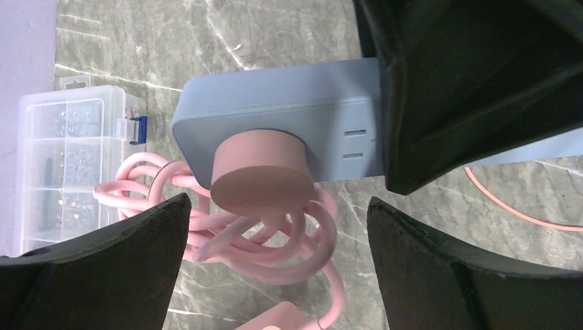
Query: Please report the distance between the lens and point x=144, y=133. Roughly is fine. Tell me briefly.
Result: Looks like 0.28 m.
Query: So how far away from us is point x=333, y=194 in this picture? Roughly is fine. Tell me briefly.
Result: 0.25 m.
Query: What is the Euclidean distance between point x=144, y=133 and point x=531, y=95? Roughly is fine. Tell me briefly.
Result: Roughly 0.29 m in a straight line.
Query: How long would a straight line from point x=491, y=213 to point x=44, y=162 be? Roughly is fine. Tell me briefly.
Result: ~0.42 m
Query: What distance is point x=397, y=219 from the camera at? Roughly is fine. Tell me briefly.
Result: Depth: 0.11 m.
